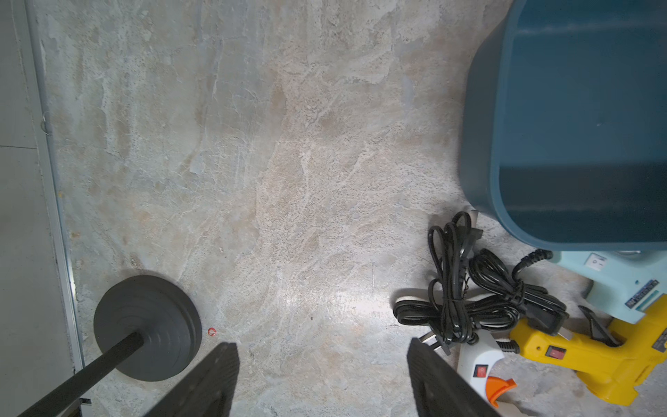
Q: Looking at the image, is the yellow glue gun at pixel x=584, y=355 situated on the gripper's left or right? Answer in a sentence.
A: The side of the gripper that the yellow glue gun at pixel x=584, y=355 is on is the right.
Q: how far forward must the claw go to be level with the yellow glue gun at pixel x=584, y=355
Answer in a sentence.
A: The yellow glue gun at pixel x=584, y=355 lies ahead of the gripper tips, along the gripper axis, by 73 millimeters.
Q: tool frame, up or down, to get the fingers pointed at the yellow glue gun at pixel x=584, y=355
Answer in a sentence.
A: To aim directly at the yellow glue gun at pixel x=584, y=355, the end effector must shift, in its own frame, down.
